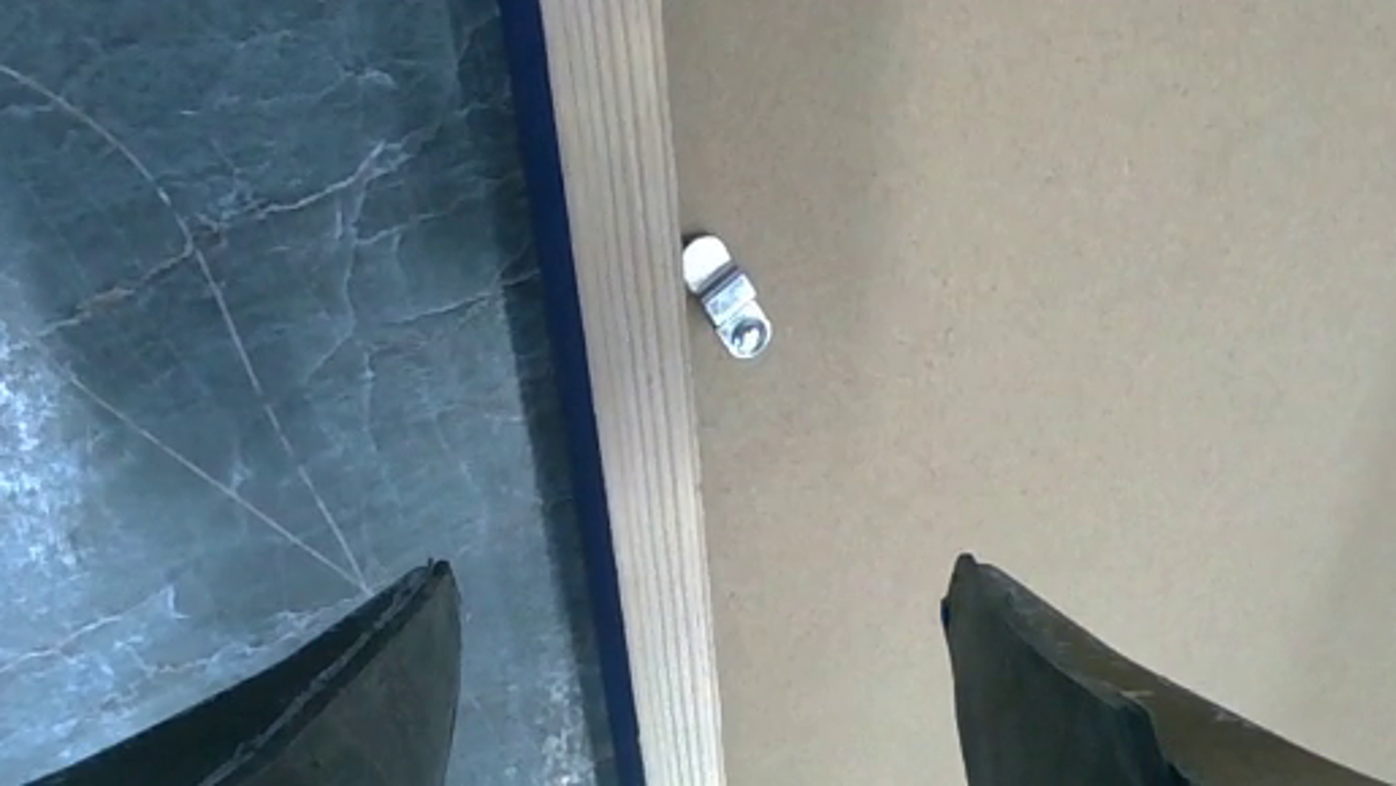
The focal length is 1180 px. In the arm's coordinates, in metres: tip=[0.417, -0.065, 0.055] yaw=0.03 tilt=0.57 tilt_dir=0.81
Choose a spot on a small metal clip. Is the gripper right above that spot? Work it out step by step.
Small metal clip: at (722, 288)
Where the gripper would land: (629, 491)
Offset right in the picture: about 0.018 m
Offset up in the picture: about 0.026 m
Picture right, in the arm's axes = (cos(yaw), sin(yaw)) = (cos(0.03), sin(0.03)) = (1.000, 0.030)
Picture up, in the arm's axes = (-sin(yaw), cos(yaw)) = (-0.030, 1.000)
Move = offset right * picture right + offset up * picture up = 0.018 * (1.000, 0.030) + 0.026 * (-0.030, 1.000) = (0.017, 0.027) m
New position = tip + move = (0.417, -0.065) + (0.017, 0.027) = (0.434, -0.038) m
Distance to move = sqrt(0.017^2 + 0.027^2) = 0.032 m
Lined up (within 0.02 m)? 0.032 >= 0.02, so no
